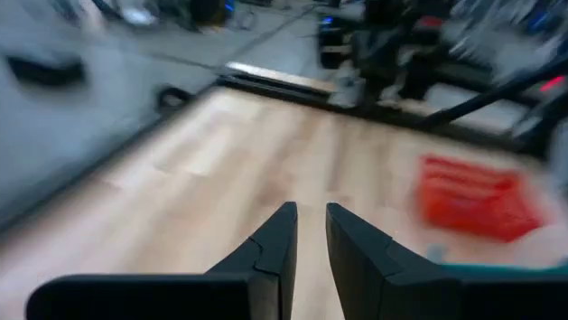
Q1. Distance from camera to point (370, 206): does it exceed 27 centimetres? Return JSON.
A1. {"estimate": true}

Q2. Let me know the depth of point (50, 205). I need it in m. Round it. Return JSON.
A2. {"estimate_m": 0.36}

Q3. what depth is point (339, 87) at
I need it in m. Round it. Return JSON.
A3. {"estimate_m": 0.74}

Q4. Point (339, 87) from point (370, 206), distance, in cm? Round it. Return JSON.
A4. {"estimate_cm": 39}

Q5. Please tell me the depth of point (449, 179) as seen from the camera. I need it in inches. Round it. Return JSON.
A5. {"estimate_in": 18}

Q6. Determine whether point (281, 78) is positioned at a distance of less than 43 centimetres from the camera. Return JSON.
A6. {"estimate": false}

